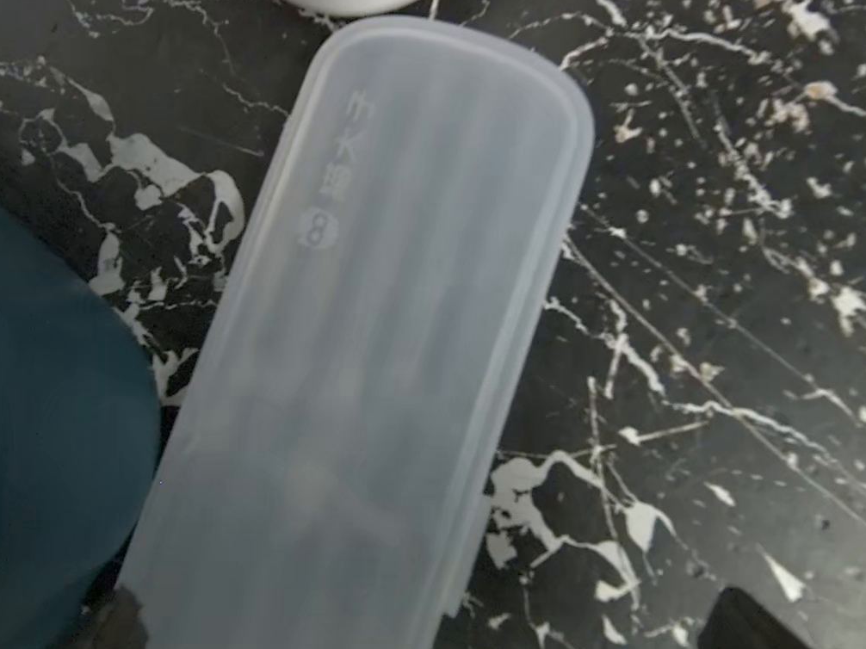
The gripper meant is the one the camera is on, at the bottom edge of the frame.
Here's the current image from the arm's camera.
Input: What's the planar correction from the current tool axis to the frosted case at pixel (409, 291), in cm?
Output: left by 0.6 centimeters / up by 2.1 centimeters
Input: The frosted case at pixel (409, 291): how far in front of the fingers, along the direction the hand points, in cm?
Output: 7.0 centimeters
